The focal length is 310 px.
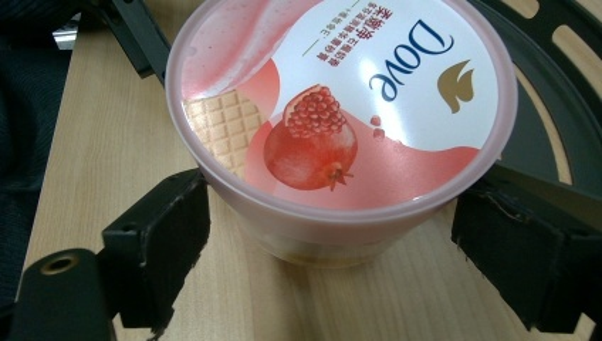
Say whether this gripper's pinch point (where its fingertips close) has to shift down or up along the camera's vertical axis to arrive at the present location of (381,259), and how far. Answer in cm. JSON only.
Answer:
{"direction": "down", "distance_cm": 4.1}

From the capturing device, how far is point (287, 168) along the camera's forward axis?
66 mm

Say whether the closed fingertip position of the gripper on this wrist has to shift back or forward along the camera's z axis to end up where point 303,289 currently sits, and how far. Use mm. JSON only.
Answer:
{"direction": "forward", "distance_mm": 44}

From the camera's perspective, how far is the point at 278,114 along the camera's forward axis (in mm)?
71

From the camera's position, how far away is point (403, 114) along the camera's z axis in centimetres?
7.0

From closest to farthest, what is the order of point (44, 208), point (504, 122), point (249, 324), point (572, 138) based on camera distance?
point (504, 122) < point (249, 324) < point (44, 208) < point (572, 138)

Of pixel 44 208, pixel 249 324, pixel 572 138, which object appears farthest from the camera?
pixel 572 138

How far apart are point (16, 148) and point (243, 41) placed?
0.242m

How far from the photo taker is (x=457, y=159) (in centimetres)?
6.5

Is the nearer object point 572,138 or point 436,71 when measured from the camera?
point 436,71

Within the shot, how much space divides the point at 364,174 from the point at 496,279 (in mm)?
45

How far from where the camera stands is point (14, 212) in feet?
0.634

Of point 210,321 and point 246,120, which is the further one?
point 210,321

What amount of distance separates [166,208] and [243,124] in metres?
0.025

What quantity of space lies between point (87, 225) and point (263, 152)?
0.157 metres

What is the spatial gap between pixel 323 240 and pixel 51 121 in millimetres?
258

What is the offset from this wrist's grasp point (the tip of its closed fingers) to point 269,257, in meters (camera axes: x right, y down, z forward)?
(-0.025, 0.040, 0.051)

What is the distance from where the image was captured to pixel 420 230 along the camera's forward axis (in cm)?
17.1

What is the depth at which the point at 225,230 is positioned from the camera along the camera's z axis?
17.1 centimetres

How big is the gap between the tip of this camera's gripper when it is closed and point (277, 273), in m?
0.070

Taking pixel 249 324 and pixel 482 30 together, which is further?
pixel 249 324

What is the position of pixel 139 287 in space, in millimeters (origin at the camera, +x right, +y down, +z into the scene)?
(-32, 24, 62)

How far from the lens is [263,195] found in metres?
0.062

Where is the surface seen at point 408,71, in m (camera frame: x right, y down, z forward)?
(0.026, -0.024, 0.075)

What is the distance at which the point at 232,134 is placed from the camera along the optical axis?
6.9 cm

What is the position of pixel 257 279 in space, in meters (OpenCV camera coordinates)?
(-0.022, 0.056, 0.158)

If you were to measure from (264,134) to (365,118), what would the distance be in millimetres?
23
